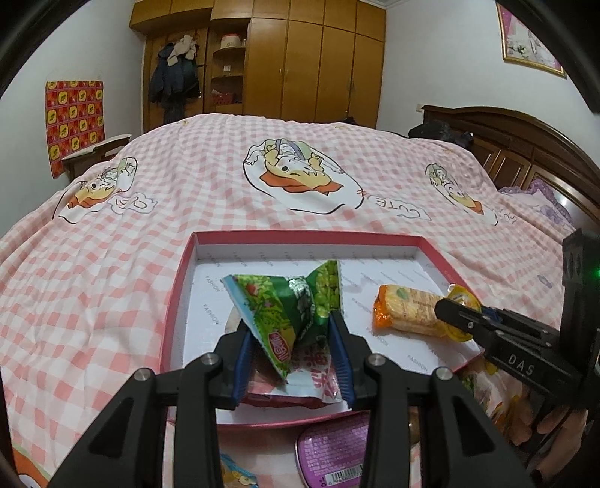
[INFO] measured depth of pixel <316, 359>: 11.9cm
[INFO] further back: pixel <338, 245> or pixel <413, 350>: pixel <338, 245>
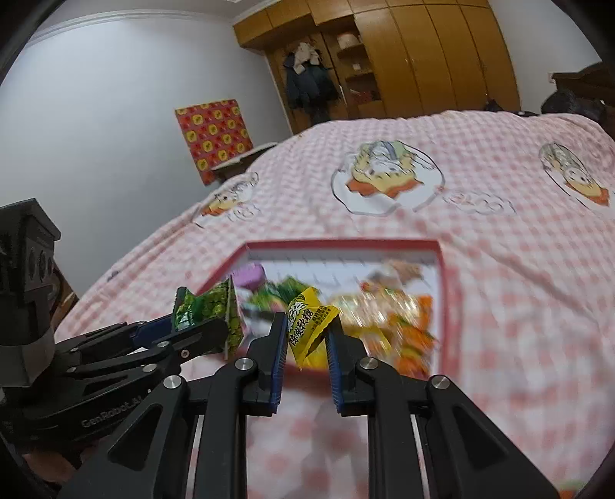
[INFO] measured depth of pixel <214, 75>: 180.1cm
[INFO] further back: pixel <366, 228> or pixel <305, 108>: pixel <305, 108>
